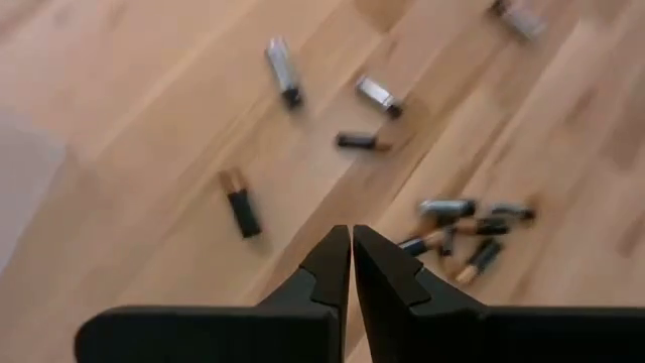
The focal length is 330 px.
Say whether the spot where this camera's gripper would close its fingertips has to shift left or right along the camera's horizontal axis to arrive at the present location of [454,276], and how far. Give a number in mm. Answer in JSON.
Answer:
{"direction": "right", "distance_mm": 93}

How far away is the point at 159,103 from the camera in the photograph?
0.216 m

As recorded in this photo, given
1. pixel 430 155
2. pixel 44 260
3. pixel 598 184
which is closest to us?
pixel 44 260

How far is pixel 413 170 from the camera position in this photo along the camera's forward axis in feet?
0.837

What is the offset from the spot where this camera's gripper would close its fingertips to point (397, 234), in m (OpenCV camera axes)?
(0.046, 0.019, 0.140)

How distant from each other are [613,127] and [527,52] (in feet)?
0.369

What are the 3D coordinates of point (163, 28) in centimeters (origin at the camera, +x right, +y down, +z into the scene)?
(-10.9, -10.5, 21.9)

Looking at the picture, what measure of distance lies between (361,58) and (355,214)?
11.9cm

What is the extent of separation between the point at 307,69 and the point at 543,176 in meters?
0.223

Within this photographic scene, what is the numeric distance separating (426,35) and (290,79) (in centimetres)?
12.1

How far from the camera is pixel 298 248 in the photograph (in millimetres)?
232

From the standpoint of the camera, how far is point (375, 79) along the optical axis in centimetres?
25.2

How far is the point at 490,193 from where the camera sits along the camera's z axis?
27.0 cm

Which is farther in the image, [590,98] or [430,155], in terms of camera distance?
[590,98]

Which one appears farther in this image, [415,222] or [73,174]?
[415,222]

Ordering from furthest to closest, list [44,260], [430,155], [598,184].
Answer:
[598,184], [430,155], [44,260]

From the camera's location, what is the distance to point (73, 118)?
204 mm

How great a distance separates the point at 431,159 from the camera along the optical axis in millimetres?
259

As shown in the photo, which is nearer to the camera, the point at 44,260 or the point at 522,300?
the point at 44,260

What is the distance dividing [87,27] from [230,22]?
9.0cm

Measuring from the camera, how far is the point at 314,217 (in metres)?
0.236

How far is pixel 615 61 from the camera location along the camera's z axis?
0.311 m

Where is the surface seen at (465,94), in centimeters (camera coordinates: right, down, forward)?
(11.7, -7.5, 26.9)

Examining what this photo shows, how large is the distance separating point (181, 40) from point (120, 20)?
3.9cm

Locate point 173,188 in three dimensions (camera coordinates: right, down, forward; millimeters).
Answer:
(-100, 2, 215)

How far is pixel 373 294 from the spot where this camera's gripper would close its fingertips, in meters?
0.030

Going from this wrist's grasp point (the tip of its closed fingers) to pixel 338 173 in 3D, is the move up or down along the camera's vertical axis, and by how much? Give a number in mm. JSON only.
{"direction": "up", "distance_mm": 27}
